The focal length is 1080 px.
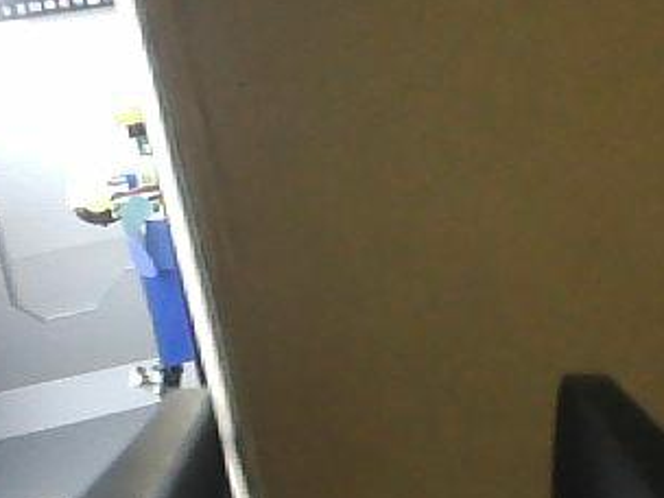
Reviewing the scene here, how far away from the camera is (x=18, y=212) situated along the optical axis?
184.47 inches

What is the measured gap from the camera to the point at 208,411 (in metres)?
0.110

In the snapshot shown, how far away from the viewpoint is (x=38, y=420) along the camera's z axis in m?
4.837

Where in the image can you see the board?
[610,101]

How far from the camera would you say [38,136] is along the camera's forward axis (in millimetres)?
4657

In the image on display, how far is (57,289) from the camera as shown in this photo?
15.666 feet

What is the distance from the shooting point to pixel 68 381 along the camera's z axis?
15.875 feet

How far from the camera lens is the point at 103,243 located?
4786 mm
